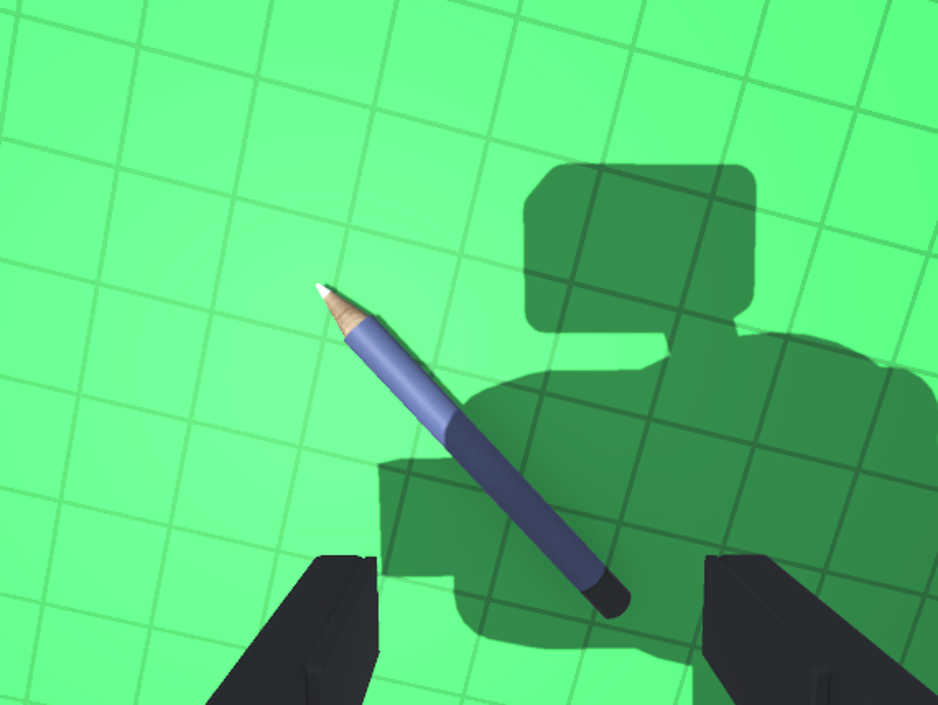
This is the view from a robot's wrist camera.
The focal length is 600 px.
From the fingertips, the distance to the pen seen at (478, 457) comes to 2 in.
Pixel (588, 223) is located 4 in from the end effector's fingertips.
The along-axis distance from the fingertips to pixel (897, 639) works out to 2 in.
Taken left-right from the claw, pixel (897, 639) is located 4 in right.
The along-axis distance from the fingertips to pixel (125, 526) works out to 2 in.
